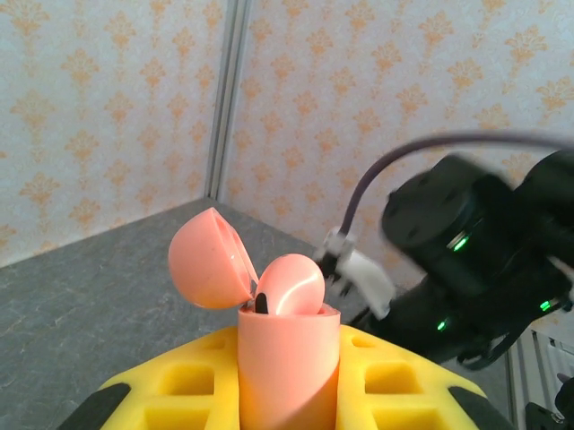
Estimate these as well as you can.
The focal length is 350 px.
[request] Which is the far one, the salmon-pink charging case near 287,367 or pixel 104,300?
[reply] pixel 104,300
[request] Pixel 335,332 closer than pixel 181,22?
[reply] yes
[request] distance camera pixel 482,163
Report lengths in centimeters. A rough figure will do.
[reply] 63
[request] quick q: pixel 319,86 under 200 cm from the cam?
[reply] yes
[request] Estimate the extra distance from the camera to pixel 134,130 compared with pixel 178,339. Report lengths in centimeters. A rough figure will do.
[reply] 20
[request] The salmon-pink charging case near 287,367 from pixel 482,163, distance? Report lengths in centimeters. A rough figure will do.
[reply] 69
